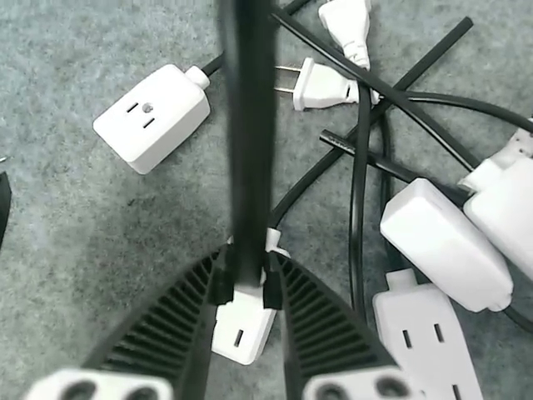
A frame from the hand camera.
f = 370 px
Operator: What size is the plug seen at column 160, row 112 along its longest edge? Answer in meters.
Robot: 0.055
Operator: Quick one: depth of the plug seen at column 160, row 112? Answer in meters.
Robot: 0.173
